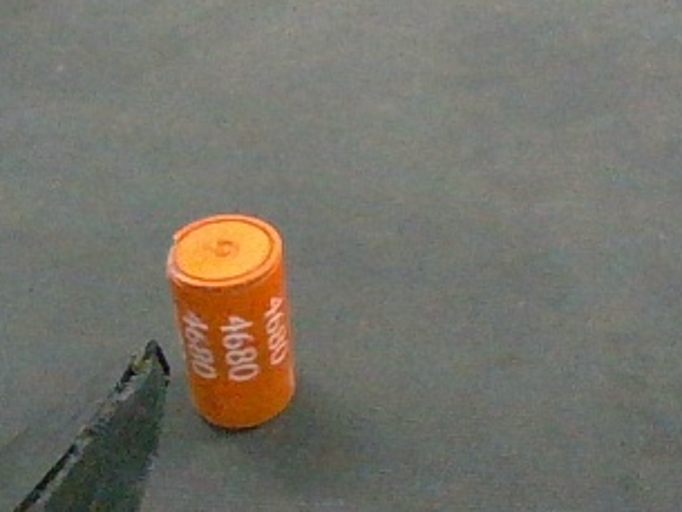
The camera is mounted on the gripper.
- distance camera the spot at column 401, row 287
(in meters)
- 0.468 m
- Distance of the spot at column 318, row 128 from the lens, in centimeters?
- 61.5 cm
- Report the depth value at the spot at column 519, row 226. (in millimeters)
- 512 mm
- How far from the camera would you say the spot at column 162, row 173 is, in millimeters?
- 572 mm
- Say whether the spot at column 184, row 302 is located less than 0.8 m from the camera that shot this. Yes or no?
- yes
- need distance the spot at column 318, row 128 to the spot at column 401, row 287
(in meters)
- 0.186 m
